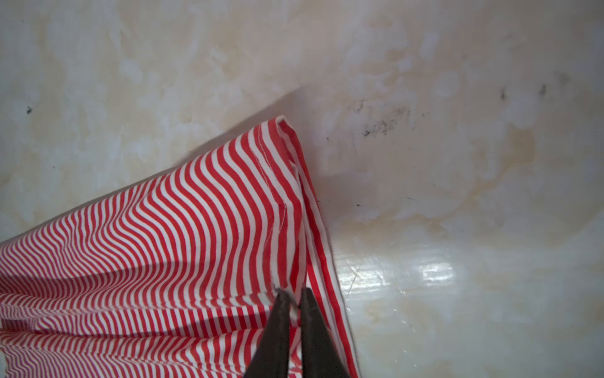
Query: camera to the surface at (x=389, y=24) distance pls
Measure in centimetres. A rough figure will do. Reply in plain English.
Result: Approximately 12cm.
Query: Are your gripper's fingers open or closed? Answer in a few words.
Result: Closed, or very nearly so
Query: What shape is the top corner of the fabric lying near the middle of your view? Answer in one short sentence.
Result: It comes to a blunt, slightly rounded point.
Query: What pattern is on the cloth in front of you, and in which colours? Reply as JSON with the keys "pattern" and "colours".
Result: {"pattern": "stripes", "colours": ["red", "white"]}
